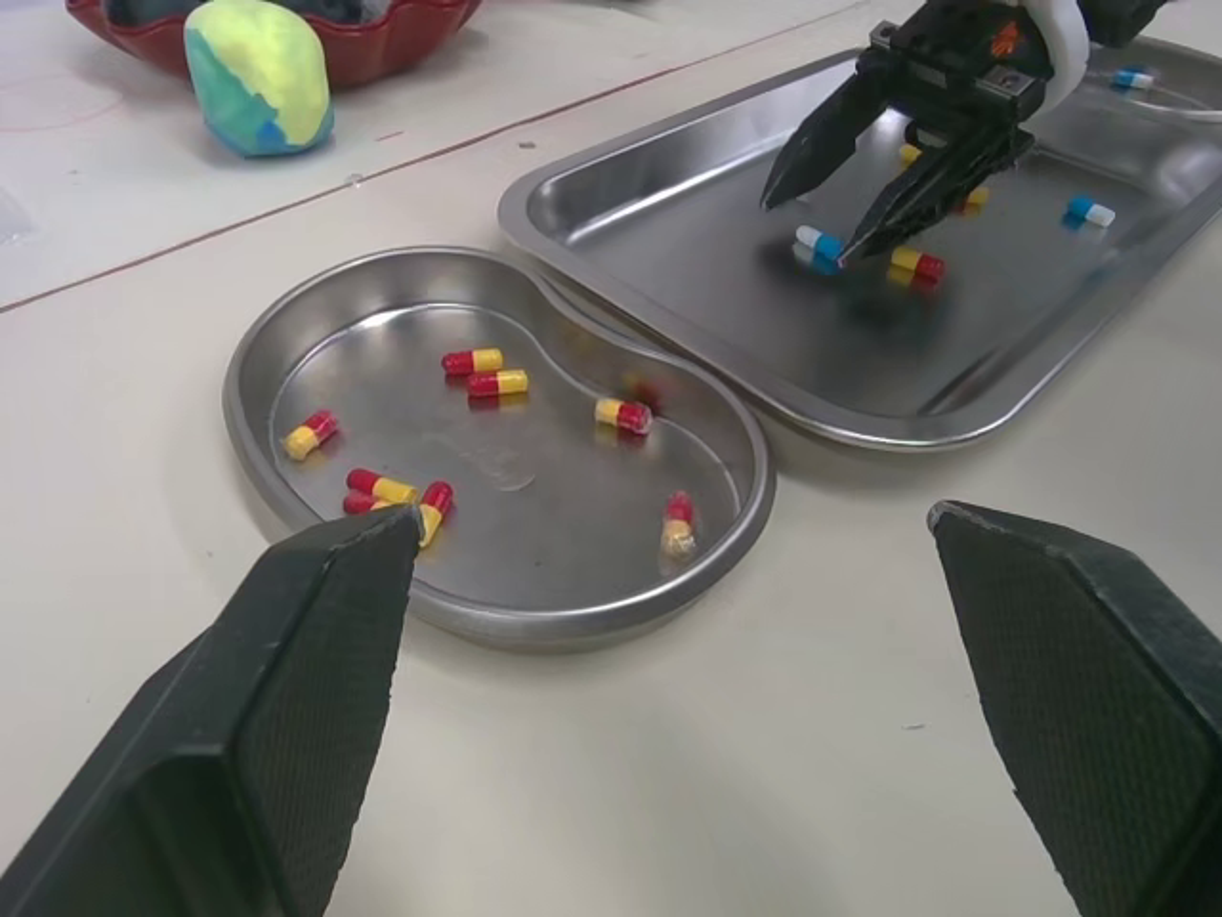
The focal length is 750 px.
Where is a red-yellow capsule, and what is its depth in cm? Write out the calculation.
Pixel: (319, 425)
Opposite edges: (287, 453), (333, 416)
Apparent size = √((333 − 287)² + (453 − 416)²) = 59 px
Real size ≈ 1.8 cm
Distance = focal length × real size ÷ apparent size = 750 × 1.8 ÷ 59 = 22.9 cm
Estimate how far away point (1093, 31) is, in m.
0.277
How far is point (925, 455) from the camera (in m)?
0.227
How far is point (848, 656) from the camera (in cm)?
18.0
